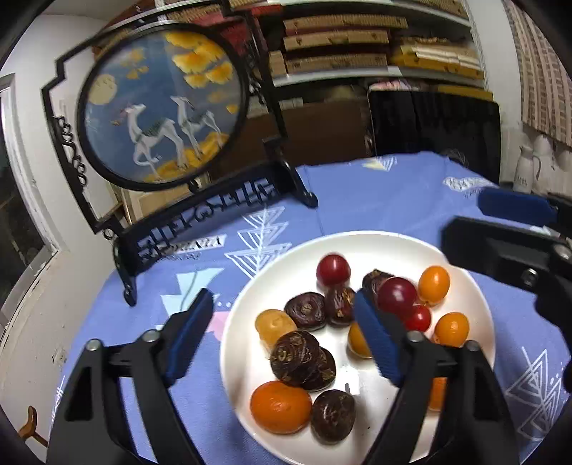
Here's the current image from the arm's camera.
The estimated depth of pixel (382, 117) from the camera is 86.4 centimetres.
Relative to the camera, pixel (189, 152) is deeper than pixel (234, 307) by 11.9 centimetres.
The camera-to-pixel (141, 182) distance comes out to 29.8 centimetres.
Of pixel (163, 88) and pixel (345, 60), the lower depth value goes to pixel (163, 88).
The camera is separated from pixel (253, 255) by 32.5 centimetres.
